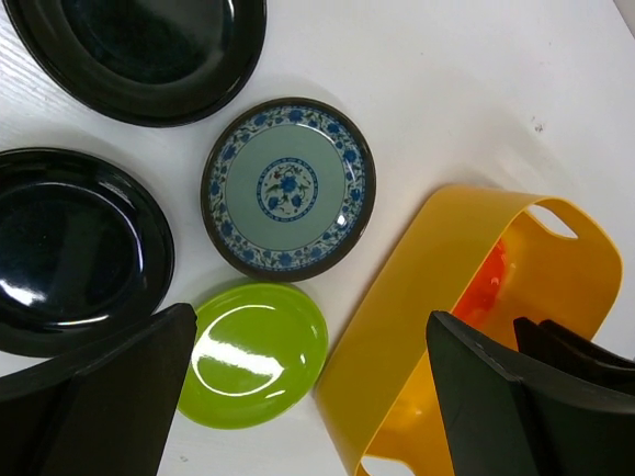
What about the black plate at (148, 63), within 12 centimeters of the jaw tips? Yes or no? no
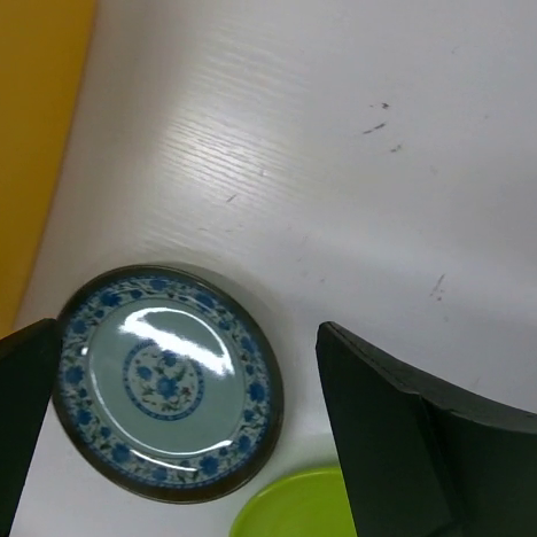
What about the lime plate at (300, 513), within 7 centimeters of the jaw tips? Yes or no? no
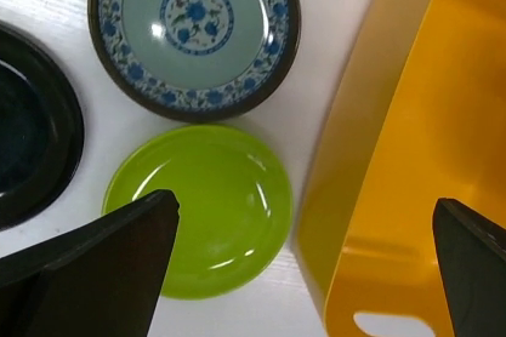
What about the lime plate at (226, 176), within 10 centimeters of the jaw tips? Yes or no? no
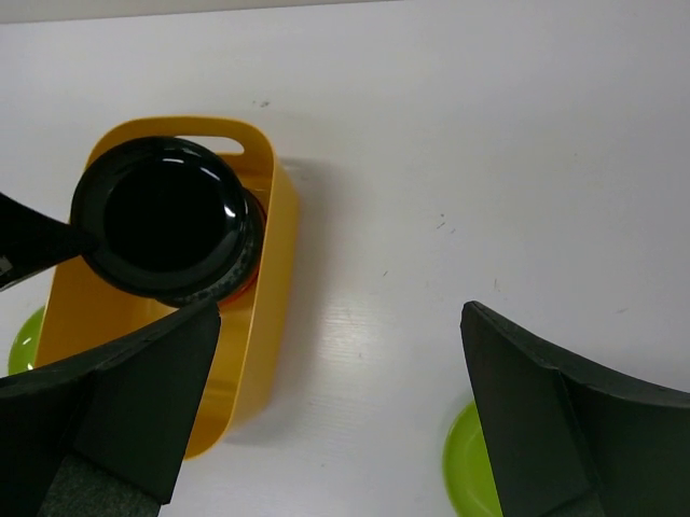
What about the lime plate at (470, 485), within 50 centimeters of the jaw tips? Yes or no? yes
